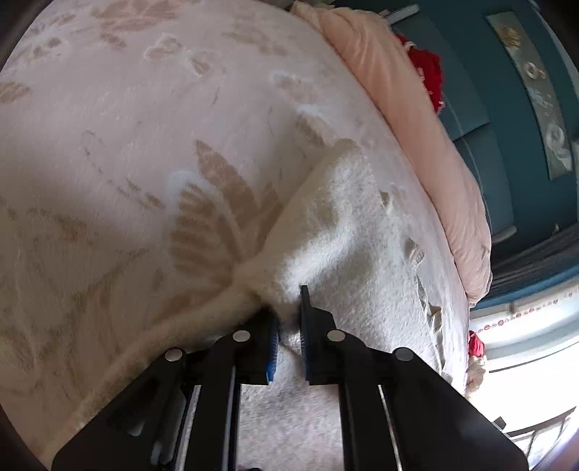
The surface at (177, 157) and the pale leaf-patterned bedspread at (145, 152) sit about 1.9cm from each other.
A string stretched from the surface at (394, 74) to the surface at (169, 344) would measure 77.0cm.
The vector from the surface at (422, 200) to the surface at (376, 104) has a length of 31.2cm.
The z-distance from the camera to the pale leaf-patterned bedspread at (145, 152) is 9.0cm.
Of the two, the surface at (234, 224) and the surface at (376, 104), the farther is the surface at (376, 104).
The depth at the surface at (169, 344) is 7.3cm.
From the viewpoint of this photo, the surface at (219, 242) is 11.0cm away.
The distance from the camera to the surface at (394, 74) is 48.4cm.
